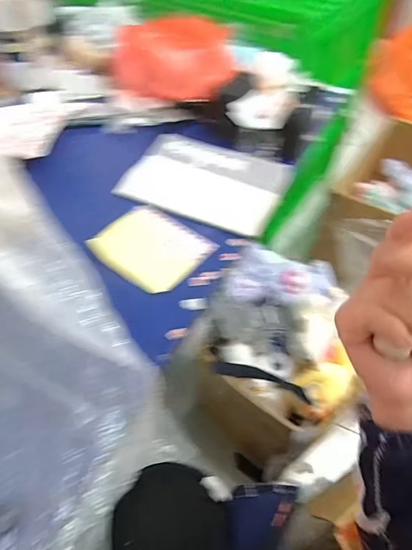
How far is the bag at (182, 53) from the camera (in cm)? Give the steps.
Edges: (112, 65), (237, 65)
Real size ≈ 20.6 cm
Size in the image = 237 − 112 = 125 px
Focal length ≈ 400 px
Depth = focal length × real size ÷ size in the image = 400 × 20.6 ÷ 125 = 65.9 cm
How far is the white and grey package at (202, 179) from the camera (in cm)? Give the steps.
Edges: (137, 160), (276, 205)
Real size ≈ 20.7 cm
Size in the image = √((276 − 137)² + (205 − 160)²) = 146 px
Depth = focal length × real size ÷ size in the image = 400 × 20.7 ÷ 146 = 56.7 cm
